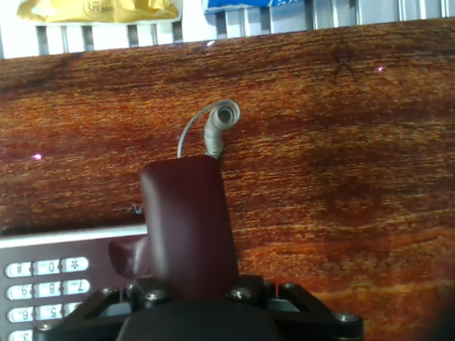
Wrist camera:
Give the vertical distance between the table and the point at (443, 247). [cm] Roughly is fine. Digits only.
0
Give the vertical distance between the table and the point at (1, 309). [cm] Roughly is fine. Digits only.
4
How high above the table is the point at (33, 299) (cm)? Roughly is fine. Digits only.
4
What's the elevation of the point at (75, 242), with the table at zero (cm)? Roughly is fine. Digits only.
3
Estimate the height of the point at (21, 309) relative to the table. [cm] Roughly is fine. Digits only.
4
